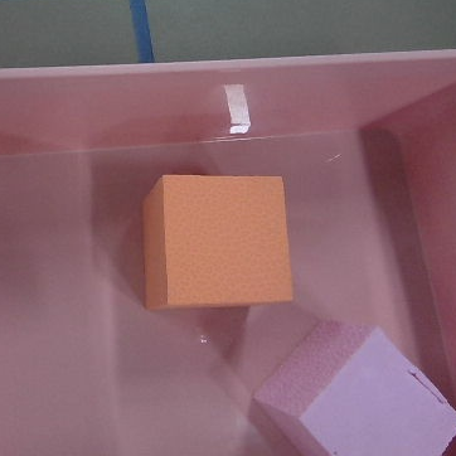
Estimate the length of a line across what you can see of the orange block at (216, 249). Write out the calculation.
Real size ≈ 6.1 cm
Endpoints: (215, 177), (218, 305)
Apparent size = √((218 − 215)² + (305 − 177)²) = 128 px
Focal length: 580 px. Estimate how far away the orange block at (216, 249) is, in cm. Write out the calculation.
Depth = focal length × real size / apparent size = 580 × 6.1 / 128 = 27.6 cm
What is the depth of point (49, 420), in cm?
30.0
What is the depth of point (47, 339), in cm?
31.0
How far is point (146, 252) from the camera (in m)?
0.323
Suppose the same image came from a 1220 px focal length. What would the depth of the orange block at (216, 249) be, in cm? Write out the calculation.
Depth = focal length × real size / apparent size = 1220 × 6.1 / 128 = 58.1 cm
